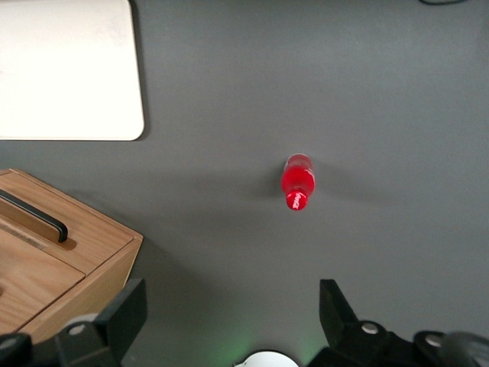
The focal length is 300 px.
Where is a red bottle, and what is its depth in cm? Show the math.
Position in the image: (298, 177)
Opposite edges: (281, 181), (314, 181)
Apparent size = 314 - 281 = 33 px
True size: about 4.8 cm
Distance from the camera = focal length * true size / apparent size = 300 * 4.8 / 33 = 43.6 cm
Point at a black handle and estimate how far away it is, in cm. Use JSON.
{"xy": [9, 198], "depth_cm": 53.2}
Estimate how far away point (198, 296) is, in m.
0.685
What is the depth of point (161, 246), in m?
0.662
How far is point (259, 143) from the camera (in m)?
0.560
